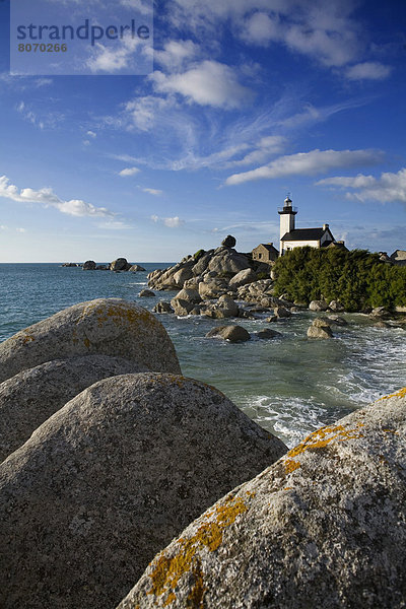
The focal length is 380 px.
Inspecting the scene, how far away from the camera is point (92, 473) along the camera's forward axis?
3.40 m

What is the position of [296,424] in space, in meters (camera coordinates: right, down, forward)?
(3.13, 4.01, 12.65)

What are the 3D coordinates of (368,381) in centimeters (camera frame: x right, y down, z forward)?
(769, 355, 1759)

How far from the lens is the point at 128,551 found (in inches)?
124

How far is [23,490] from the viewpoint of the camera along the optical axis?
329 centimetres

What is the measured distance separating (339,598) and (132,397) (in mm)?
2470

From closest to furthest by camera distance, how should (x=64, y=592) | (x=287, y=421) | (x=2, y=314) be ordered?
(x=64, y=592), (x=287, y=421), (x=2, y=314)

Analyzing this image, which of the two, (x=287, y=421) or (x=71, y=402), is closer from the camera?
(x=71, y=402)

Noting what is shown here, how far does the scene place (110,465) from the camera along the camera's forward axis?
11.3 feet

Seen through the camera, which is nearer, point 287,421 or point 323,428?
point 323,428

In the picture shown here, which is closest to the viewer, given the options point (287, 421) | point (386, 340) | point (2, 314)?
point (287, 421)

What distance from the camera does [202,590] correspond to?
1938mm

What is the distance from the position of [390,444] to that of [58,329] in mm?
5589

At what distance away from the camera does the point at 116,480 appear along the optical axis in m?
3.39

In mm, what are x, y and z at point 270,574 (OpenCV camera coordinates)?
(335, 1342, 1884)

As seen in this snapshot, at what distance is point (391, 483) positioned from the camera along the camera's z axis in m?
2.06

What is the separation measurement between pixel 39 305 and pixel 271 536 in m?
57.0

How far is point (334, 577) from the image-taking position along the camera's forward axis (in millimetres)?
1827

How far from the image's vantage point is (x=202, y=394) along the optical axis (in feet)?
12.8

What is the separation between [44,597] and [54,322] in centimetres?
448

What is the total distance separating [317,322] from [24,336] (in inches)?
1014

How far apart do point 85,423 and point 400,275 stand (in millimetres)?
37252

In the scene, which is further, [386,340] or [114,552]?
[386,340]
